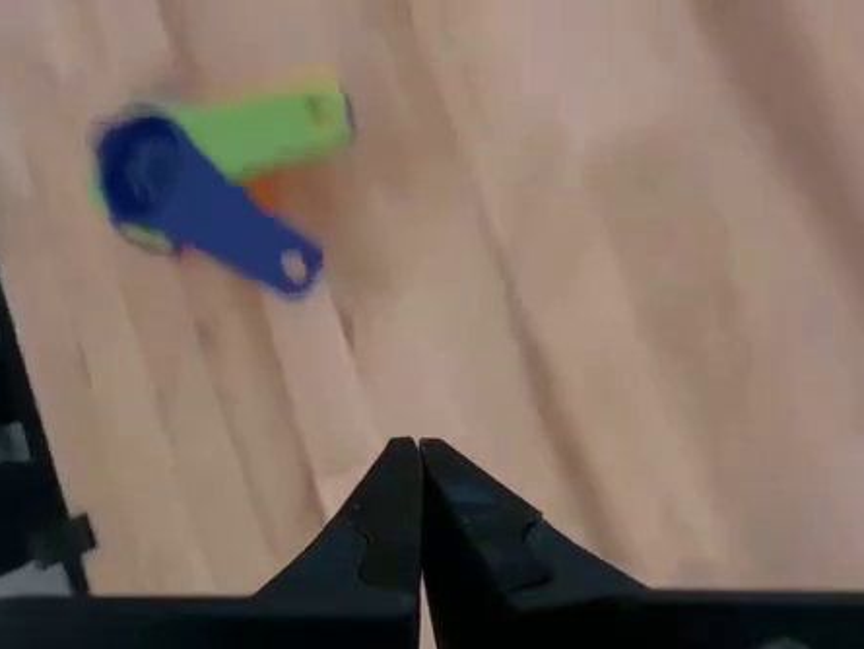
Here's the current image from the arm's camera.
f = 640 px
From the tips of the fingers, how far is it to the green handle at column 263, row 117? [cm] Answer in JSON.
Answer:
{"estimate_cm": 22.2}
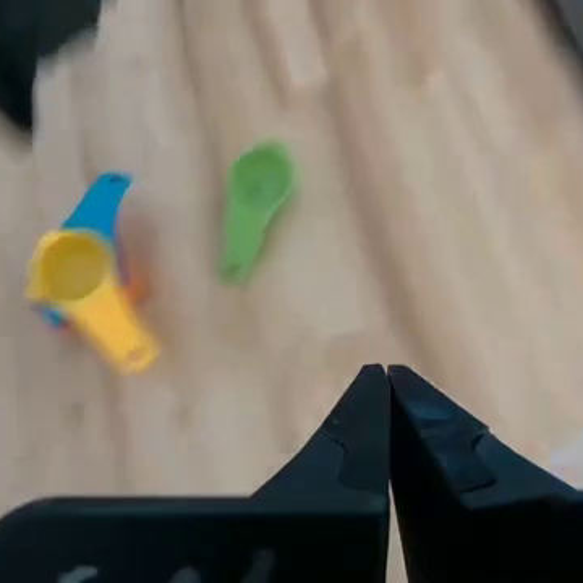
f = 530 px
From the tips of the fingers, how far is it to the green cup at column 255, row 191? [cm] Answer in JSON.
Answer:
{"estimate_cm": 41.8}
